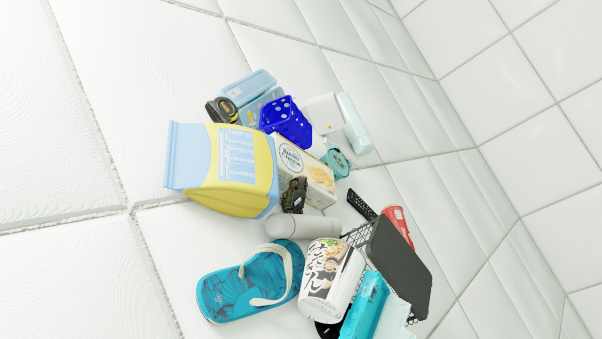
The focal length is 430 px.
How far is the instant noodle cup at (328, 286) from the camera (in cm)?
82.7
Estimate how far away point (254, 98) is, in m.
1.03
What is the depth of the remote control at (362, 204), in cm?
120.8
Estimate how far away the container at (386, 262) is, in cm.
99.3
